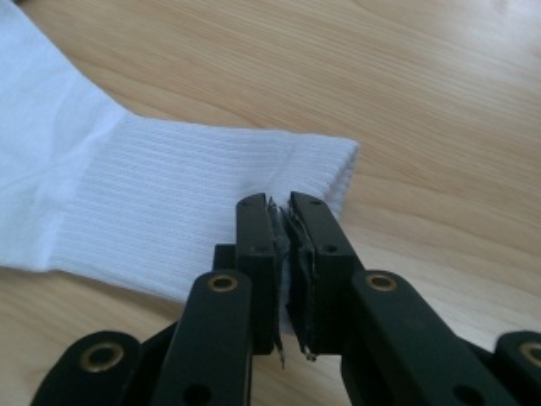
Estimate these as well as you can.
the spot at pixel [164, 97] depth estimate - 0.179 metres
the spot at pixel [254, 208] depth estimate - 0.099 metres
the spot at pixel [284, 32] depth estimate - 0.195 metres
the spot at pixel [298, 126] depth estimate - 0.168 metres
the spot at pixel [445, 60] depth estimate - 0.182 metres
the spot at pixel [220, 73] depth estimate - 0.184 metres
